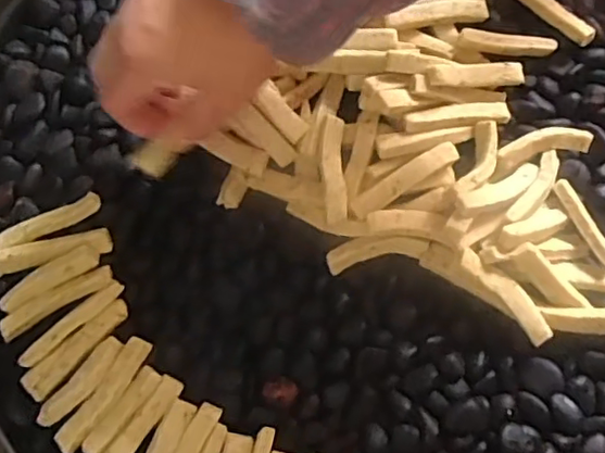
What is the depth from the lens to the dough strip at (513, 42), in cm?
45.3
